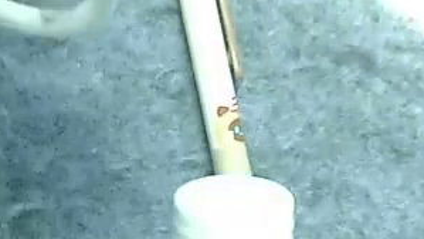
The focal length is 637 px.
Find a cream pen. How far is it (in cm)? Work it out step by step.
Pixel: (210, 47)
Edge pixels: (186, 35), (233, 25)
Apparent size = sqrt((233 - 186)^2 + (35 - 25)^2) = 48 px
Real size ≈ 1.5 cm
Distance = focal length * real size / apparent size = 637 * 1.5 / 48 = 19.9 cm
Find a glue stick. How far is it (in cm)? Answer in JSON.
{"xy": [233, 221], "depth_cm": 11.1}
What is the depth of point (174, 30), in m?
0.20
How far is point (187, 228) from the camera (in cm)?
11.4
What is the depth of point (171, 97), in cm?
19.7
